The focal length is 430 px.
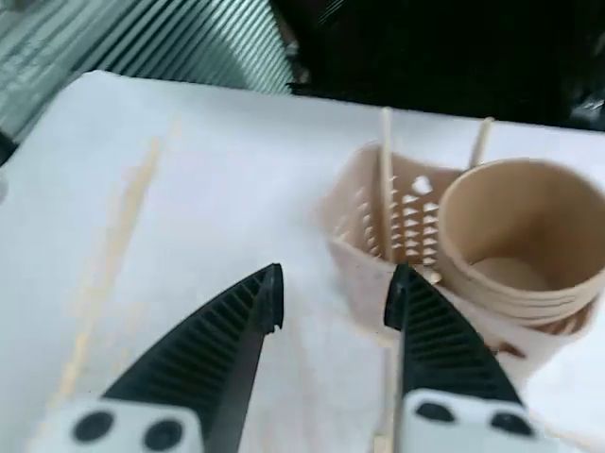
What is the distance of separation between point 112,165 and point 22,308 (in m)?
0.207

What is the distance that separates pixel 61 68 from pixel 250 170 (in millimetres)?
504

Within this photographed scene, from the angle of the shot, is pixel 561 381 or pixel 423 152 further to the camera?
pixel 423 152

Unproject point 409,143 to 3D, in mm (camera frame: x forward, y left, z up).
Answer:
(488, -113, 95)

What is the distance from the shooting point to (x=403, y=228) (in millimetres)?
315

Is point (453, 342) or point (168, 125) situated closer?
point (453, 342)

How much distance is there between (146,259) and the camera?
473 mm

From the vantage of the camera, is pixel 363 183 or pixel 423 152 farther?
pixel 423 152

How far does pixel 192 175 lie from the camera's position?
53.3 cm

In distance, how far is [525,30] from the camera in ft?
1.967

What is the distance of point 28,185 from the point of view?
1.932 feet

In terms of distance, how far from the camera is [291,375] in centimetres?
36.7

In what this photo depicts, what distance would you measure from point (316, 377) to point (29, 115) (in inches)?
27.33

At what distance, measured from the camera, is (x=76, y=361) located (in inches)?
16.54

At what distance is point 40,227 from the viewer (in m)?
0.537

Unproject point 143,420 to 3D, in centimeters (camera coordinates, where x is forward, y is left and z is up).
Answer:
(7.3, 2.9, -3.3)

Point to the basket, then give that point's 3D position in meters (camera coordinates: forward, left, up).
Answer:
(378, 216), at (0.307, -0.049, 0.008)

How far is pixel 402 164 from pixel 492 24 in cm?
46.9
